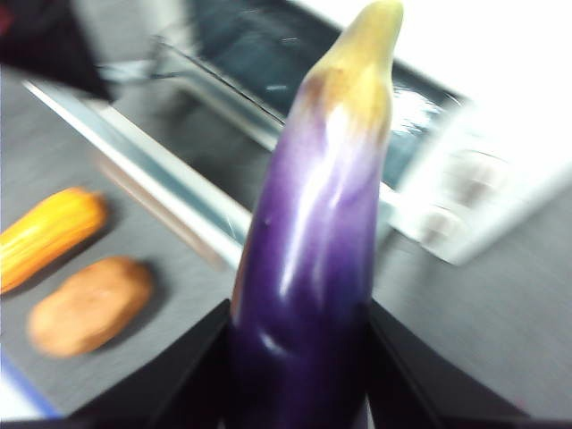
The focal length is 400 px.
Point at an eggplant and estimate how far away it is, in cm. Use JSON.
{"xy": [313, 251], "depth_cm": 8.6}
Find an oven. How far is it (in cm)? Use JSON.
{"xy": [465, 206], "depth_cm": 29.5}
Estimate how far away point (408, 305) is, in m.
0.38
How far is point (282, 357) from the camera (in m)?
0.08
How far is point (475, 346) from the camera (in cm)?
36.8
